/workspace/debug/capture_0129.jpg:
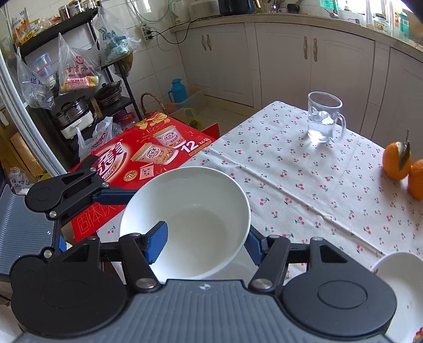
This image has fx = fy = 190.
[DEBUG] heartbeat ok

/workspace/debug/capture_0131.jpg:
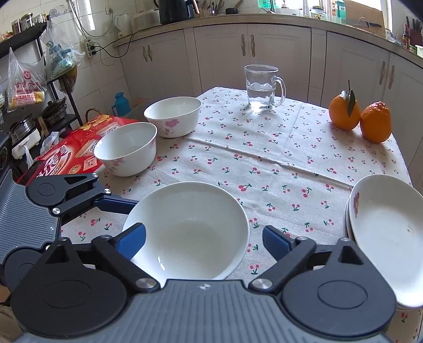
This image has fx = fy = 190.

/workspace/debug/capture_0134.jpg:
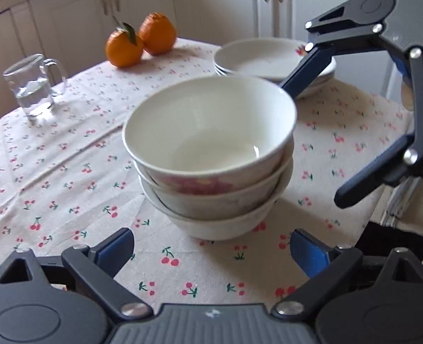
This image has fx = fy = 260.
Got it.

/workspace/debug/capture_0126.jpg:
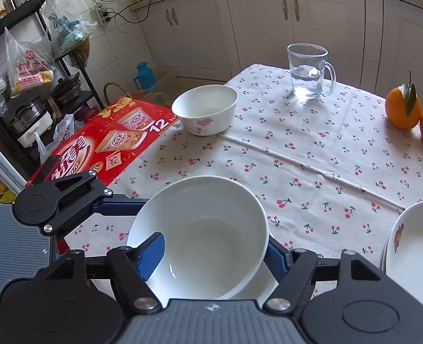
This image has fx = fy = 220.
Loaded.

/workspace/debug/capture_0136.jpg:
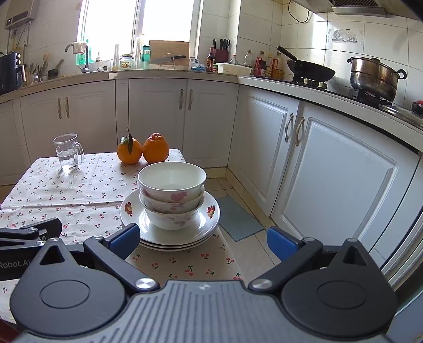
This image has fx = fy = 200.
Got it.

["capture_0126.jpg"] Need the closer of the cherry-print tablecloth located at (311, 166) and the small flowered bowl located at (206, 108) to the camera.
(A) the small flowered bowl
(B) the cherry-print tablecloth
B
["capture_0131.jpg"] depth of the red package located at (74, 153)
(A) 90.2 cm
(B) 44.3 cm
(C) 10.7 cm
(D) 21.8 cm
B
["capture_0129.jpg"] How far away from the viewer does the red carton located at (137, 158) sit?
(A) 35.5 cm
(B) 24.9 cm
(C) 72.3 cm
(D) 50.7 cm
D
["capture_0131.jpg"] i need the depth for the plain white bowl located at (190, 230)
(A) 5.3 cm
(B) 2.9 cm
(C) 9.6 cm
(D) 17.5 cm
D
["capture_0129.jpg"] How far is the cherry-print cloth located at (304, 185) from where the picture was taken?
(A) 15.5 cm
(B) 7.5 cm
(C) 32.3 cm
C
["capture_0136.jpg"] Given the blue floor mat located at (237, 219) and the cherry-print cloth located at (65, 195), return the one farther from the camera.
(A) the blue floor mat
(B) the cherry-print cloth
A
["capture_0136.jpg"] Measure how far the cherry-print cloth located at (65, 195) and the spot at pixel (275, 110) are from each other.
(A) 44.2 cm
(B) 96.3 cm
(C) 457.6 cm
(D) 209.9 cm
B
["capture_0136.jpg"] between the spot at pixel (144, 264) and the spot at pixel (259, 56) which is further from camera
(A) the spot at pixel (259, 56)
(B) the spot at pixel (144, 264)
A
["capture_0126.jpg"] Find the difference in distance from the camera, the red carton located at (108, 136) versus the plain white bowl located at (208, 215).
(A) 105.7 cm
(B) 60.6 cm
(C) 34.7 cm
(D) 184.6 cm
C
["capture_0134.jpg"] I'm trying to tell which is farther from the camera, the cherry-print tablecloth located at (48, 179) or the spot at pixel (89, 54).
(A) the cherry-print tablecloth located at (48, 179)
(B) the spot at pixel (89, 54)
B
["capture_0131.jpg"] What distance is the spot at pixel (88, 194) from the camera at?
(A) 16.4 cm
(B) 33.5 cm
A
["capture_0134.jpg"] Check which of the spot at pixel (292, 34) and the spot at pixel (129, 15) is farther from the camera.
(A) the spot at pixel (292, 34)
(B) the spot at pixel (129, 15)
B
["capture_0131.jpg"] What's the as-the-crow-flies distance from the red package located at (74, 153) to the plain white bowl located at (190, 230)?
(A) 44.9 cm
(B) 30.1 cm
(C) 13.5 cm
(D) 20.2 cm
A
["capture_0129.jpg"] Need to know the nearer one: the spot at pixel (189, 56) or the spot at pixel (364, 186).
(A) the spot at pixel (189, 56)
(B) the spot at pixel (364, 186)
B
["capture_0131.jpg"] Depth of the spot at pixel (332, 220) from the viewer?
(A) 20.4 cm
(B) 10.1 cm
A
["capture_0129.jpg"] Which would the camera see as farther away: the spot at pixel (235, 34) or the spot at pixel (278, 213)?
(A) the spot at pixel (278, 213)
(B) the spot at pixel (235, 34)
B
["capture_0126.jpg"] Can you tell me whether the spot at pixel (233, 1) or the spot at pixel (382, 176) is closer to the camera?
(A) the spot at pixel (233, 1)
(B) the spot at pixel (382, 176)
B
